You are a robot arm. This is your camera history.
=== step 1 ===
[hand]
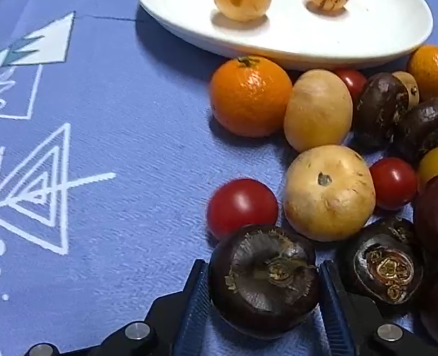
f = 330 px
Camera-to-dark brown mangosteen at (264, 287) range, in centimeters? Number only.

10.5

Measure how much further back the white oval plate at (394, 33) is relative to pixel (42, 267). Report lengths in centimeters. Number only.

9.0

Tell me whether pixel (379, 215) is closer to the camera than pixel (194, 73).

Yes.

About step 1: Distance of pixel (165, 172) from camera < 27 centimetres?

Yes.

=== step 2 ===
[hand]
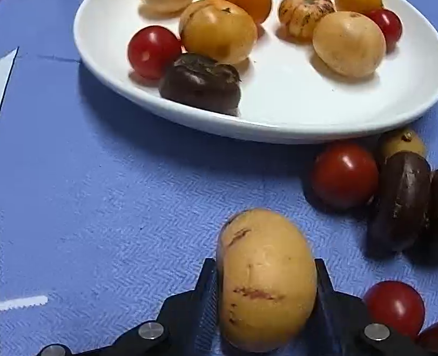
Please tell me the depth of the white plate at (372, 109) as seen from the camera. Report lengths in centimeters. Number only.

17.6

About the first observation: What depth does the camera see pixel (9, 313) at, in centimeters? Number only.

13.2

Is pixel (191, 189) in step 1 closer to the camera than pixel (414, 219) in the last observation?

No.

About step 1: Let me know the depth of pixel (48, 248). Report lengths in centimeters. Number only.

15.1

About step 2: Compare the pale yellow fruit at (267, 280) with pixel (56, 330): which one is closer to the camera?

pale yellow fruit at (267, 280)

